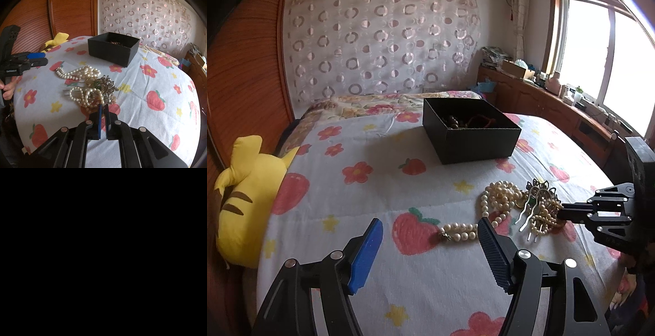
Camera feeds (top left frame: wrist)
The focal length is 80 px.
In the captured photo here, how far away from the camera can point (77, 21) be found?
0.74 meters

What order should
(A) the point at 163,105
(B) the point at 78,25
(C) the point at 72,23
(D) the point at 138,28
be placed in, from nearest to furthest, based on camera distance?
(A) the point at 163,105, (C) the point at 72,23, (B) the point at 78,25, (D) the point at 138,28

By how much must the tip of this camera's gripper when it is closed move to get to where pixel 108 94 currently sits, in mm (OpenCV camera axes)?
(8, -25, 2)

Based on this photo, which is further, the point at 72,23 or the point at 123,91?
the point at 72,23

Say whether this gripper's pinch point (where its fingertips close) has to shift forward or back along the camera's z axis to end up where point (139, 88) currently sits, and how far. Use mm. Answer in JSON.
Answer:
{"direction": "forward", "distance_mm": 25}

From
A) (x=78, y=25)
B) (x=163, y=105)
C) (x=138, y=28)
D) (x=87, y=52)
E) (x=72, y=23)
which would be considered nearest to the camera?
(x=163, y=105)

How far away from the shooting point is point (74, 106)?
130 mm

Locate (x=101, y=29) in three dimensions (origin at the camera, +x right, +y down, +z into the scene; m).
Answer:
(-0.061, -1.642, 1.831)

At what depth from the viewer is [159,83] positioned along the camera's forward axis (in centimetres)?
16.5

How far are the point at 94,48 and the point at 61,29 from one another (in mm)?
831

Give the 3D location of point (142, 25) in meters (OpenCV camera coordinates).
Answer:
(0.907, -1.413, 1.257)

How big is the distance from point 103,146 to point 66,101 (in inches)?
3.96

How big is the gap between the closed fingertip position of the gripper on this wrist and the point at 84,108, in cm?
3.3

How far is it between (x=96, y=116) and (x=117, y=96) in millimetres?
67

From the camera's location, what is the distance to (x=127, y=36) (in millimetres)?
233

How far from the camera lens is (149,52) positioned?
276 mm

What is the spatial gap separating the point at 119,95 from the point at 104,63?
0.11 m

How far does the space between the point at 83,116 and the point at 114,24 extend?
2233 millimetres

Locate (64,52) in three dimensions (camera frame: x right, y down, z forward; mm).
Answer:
(-153, -139, 269)

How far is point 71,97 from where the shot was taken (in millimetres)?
137

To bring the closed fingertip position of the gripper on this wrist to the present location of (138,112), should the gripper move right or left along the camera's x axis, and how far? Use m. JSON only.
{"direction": "right", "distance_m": 0.060}

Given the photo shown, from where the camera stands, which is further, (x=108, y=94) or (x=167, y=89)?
(x=167, y=89)

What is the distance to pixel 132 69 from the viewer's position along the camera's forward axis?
0.20 metres

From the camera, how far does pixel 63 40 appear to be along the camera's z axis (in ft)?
1.83

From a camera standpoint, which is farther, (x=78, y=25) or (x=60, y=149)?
(x=78, y=25)

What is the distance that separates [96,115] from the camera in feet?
0.30

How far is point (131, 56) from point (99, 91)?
137 mm
